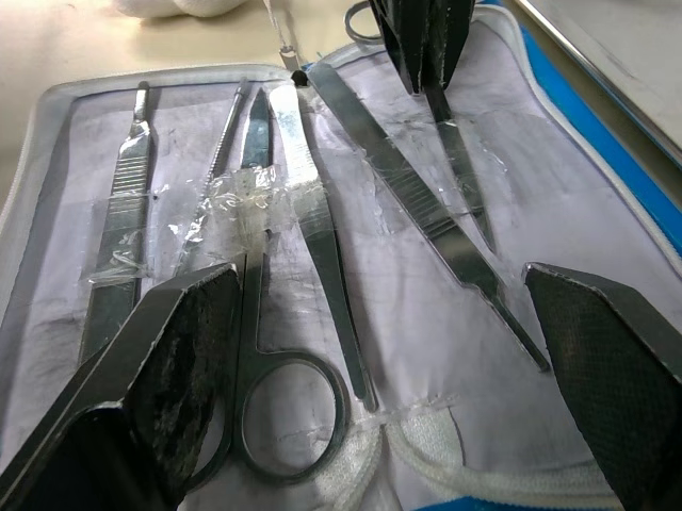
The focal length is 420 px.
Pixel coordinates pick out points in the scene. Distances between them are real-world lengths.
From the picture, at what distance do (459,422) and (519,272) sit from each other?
0.04 metres

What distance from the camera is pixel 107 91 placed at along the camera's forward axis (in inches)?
5.78

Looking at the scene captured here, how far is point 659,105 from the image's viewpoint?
5.23 inches

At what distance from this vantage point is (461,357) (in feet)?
0.29

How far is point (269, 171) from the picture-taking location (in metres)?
0.12

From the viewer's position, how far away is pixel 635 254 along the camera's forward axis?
0.326ft

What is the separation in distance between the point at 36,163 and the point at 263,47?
3.77 inches

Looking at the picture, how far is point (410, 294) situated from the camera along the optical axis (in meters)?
0.10

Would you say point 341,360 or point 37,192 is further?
point 37,192

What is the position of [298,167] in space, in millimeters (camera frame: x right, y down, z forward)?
(-12, -24, 122)

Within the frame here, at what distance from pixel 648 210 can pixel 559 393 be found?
5.9 cm

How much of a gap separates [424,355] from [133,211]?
0.09 meters

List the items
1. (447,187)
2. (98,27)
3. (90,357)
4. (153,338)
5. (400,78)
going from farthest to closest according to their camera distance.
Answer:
(98,27), (400,78), (447,187), (90,357), (153,338)

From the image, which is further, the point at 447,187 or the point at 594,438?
the point at 447,187

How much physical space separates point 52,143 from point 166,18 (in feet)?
0.32

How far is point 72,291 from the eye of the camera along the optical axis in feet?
0.33

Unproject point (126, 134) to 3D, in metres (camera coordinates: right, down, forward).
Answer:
(-0.069, -0.037, 0.134)

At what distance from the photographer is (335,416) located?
3.26 inches

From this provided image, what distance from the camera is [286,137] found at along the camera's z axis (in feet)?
0.43

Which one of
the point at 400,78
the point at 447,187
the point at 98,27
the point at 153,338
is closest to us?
the point at 153,338

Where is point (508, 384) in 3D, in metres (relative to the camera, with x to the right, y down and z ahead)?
(0.034, 0.027, 0.085)

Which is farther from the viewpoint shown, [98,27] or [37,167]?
[98,27]
